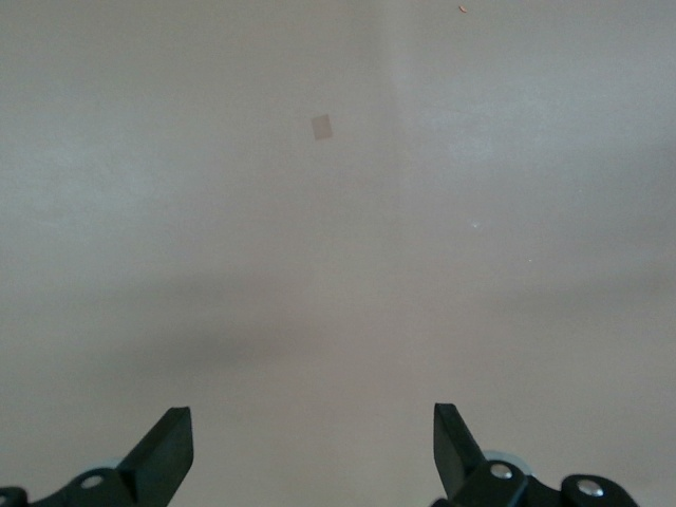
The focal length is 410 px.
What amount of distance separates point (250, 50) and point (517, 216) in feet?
1.354

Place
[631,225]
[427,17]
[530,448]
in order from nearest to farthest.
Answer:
[427,17]
[631,225]
[530,448]

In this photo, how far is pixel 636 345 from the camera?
0.582 meters

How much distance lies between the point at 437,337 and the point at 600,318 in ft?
0.762

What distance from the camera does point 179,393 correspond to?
1.941 feet

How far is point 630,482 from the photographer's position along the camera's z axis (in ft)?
2.016

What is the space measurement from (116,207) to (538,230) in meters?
0.574

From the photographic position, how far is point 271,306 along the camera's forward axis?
574mm

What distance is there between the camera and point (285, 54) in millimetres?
522

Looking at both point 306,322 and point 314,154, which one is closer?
point 314,154

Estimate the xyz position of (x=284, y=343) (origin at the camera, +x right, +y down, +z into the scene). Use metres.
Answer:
(-0.080, 0.122, 0.582)

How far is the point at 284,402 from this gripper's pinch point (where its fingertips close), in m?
0.462

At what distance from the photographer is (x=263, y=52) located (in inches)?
20.51

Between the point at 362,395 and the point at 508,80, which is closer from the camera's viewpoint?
the point at 508,80

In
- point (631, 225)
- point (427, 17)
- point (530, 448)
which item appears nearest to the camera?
point (427, 17)

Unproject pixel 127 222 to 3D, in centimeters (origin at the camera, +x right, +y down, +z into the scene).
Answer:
(-29.1, -4.9, 55.4)

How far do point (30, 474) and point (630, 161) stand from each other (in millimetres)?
965

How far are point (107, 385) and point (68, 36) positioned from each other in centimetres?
47.1

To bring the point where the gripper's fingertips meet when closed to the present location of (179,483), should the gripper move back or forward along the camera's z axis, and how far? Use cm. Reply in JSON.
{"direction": "back", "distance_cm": 2.7}

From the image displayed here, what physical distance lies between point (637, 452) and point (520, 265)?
0.344m

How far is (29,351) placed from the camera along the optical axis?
57.9 centimetres

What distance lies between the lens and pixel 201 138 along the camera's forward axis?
0.538 meters

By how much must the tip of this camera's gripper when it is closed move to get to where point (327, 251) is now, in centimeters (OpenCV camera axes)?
(-0.8, -7.1, 39.8)

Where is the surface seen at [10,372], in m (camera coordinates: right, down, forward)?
(-0.475, 0.164, 0.583)

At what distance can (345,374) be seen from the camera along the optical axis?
59.0 cm

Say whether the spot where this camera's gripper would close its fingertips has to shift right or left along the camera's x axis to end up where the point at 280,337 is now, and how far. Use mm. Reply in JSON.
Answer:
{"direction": "left", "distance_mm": 76}
